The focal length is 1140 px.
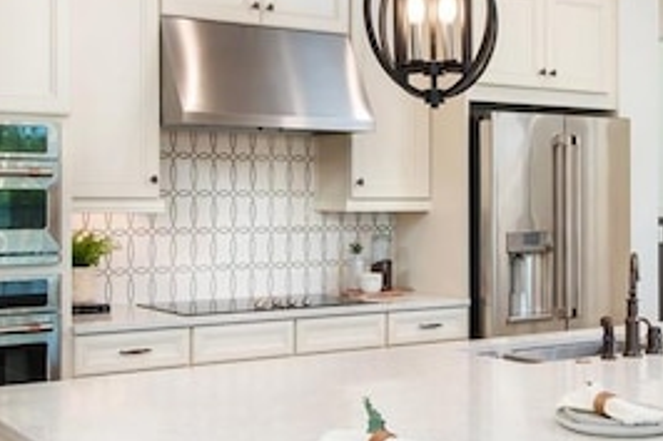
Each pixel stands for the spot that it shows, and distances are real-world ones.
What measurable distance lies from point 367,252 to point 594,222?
1.11 metres

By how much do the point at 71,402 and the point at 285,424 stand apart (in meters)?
0.56

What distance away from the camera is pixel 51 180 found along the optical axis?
416cm

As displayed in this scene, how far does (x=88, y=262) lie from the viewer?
4582 mm

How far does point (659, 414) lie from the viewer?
2.32 m

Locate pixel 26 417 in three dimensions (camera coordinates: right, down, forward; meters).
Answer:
(-0.64, 0.42, 2.55)

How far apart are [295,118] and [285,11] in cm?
53

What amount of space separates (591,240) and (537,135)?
1.96 ft

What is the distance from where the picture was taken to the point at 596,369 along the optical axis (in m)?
3.13

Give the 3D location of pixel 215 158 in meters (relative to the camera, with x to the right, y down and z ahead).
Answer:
(-0.50, -0.28, 5.14)

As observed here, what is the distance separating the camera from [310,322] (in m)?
4.71

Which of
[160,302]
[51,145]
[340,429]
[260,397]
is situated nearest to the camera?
[340,429]

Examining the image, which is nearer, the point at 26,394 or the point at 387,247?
the point at 26,394

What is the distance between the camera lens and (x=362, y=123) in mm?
4874

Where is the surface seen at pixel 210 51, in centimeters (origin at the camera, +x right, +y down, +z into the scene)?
(-48, -68, 464)

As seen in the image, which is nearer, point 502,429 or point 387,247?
point 502,429

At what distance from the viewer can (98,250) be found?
181 inches

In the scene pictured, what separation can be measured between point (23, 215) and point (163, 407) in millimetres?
1656

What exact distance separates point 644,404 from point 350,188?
8.91 feet

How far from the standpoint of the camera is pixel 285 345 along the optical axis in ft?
15.3

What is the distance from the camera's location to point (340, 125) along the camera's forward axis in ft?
15.8

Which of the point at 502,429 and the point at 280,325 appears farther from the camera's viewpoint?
the point at 280,325

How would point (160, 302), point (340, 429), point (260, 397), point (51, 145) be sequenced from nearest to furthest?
point (340, 429) < point (260, 397) < point (51, 145) < point (160, 302)
